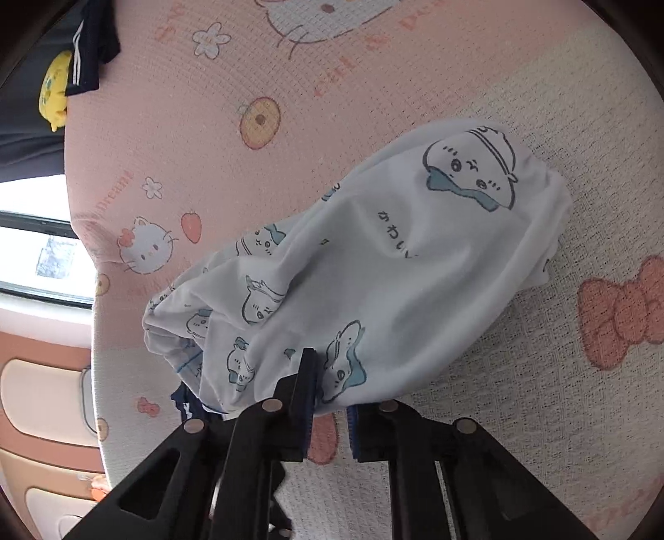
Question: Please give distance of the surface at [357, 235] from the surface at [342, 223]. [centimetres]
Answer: Close to 0.7 cm.

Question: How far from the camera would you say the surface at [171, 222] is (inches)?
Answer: Its depth is about 16.9 in.

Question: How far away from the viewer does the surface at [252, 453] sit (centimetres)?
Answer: I'd estimate 5.6 cm.

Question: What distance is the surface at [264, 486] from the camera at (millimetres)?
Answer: The camera is 48 mm from the surface at [264, 486].

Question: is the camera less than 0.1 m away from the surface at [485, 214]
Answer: yes

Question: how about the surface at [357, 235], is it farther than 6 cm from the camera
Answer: yes

